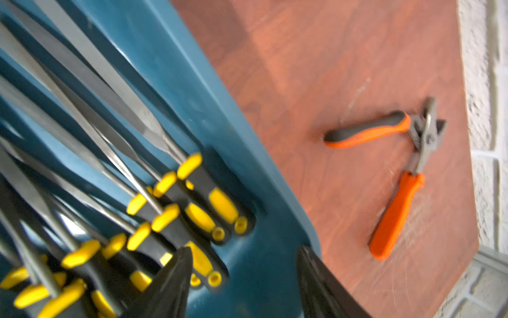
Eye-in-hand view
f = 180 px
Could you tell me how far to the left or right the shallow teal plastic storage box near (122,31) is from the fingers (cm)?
Left 6.3cm.
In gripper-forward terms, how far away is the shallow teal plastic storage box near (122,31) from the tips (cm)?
About 4.1cm.
